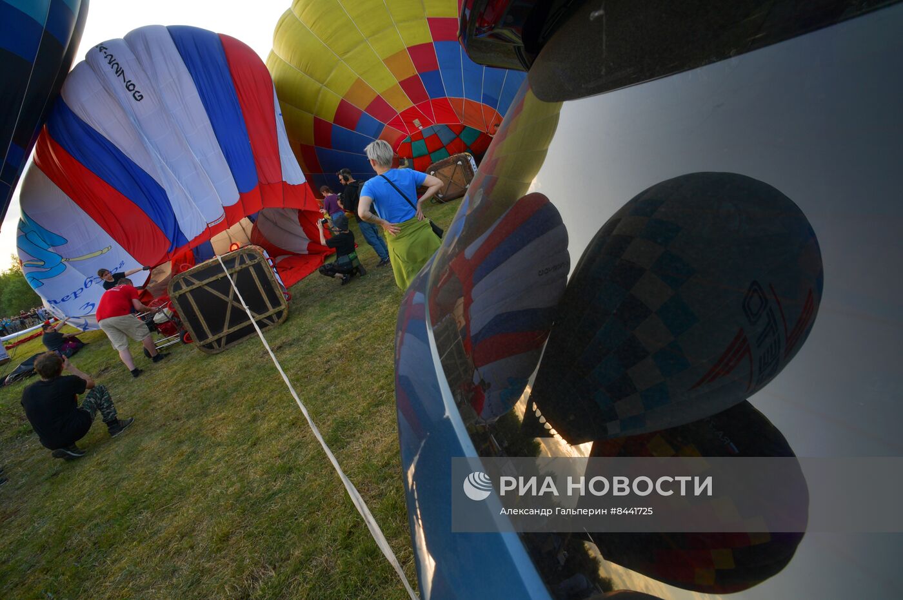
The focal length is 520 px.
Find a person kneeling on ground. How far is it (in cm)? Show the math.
Location: (65, 407)
Edges: (34, 360), (113, 437)
Size in pixels = √((113 - 34)² + (437 - 360)²) = 110 px
Actual size ≈ 103.9 cm
Distance = focal length × actual size / size in pixels = 520 × 103.9 / 110 = 491.2 cm
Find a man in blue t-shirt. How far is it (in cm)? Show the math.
Location: (399, 212)
Edges: (379, 140), (413, 277)
Size in pixels = √((413 - 379)² + (277 - 140)²) = 141 px
Actual size ≈ 115.5 cm
Distance = focal length × actual size / size in pixels = 520 × 115.5 / 141 = 426.0 cm
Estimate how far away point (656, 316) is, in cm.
157.9
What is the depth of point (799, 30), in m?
1.497
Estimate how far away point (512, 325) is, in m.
1.772
